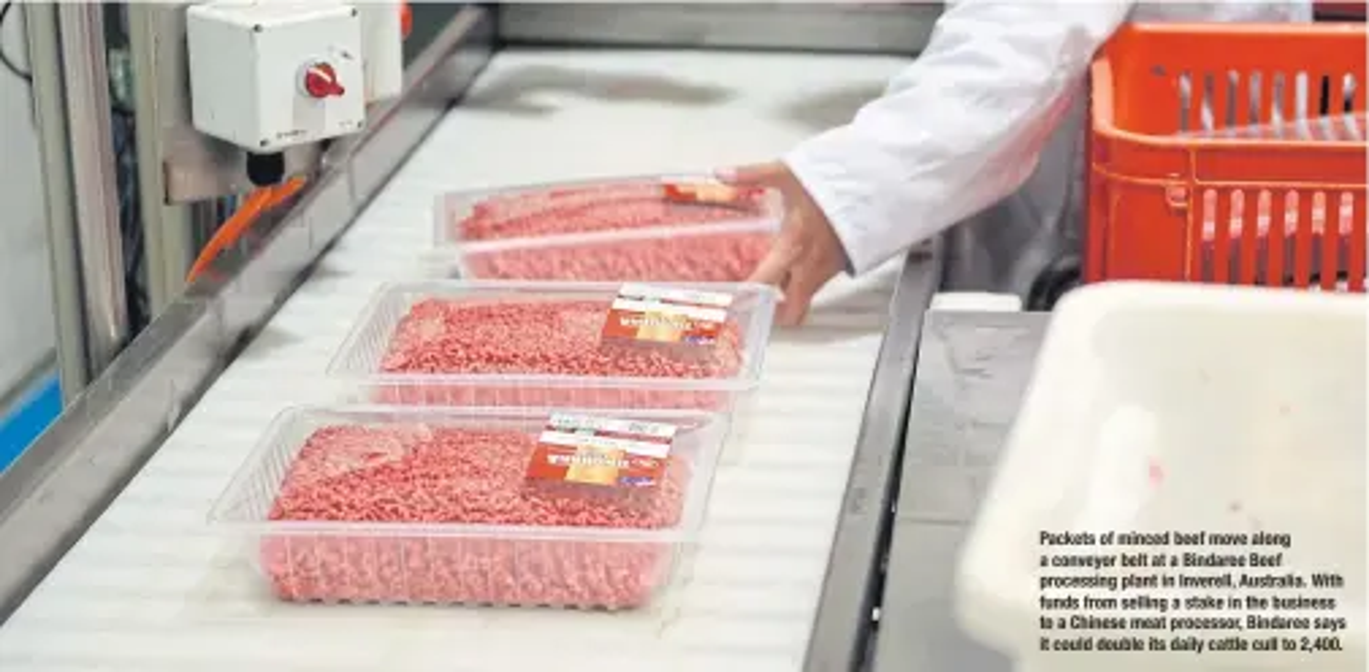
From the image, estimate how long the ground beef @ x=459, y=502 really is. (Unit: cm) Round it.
~22 cm

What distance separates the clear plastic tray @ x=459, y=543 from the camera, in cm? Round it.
~169 cm

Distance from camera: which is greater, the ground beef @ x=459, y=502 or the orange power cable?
the orange power cable

